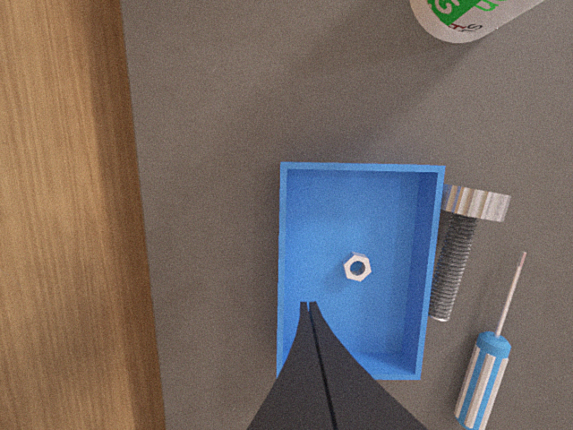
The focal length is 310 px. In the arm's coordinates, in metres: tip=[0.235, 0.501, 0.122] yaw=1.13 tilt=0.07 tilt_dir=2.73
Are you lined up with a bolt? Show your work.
Bolt: at (460, 241)
Going straight down, the gripper lands at: (296, 248)
Offset right in the picture ≈ 0.097 m
Offset up in the picture ≈ 0.009 m
Picture right, in the arm's axes = (cos(yaw), sin(yaw)) = (cos(1.13), sin(1.13)) = (0.427, 0.904)
Picture up, in the arm's axes = (-sin(yaw), cos(yaw)) = (-0.904, 0.427)
Move = offset right · picture right + offset up · picture up = 0.097 · (0.427, 0.904) + 0.009 · (-0.904, 0.427) = (0.033, 0.092) m
Target = tip + move = (0.235, 0.501) + (0.033, 0.092) = (0.268, 0.593) m
Distance to move = √(0.033² + 0.092²) = 0.098 m
Lined up (within 0.02 m)? 0.098 ≥ 0.02, so no
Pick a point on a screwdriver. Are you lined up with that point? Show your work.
Screwdriver: at (486, 368)
Going straight down, the gripper lands at: (296, 248)
Offset right in the picture ≈ 0.128 m
Offset up in the picture ≈ -0.081 m
Picture right, in the arm's axes = (cos(yaw), sin(yaw)) = (cos(1.13), sin(1.13)) = (0.427, 0.904)
Picture up, in the arm's axes = (-sin(yaw), cos(yaw)) = (-0.904, 0.427)
Move = offset right · picture right + offset up · picture up = 0.128 · (0.427, 0.904) + (-0.081) · (-0.904, 0.427) = (0.128, 0.081) m
Target = tip + move = (0.235, 0.501) + (0.128, 0.081) = (0.363, 0.582) m
Distance to move = √(0.128² + 0.081²) = 0.151 m
Lined up (within 0.02 m)? 0.151 ≥ 0.02, so no
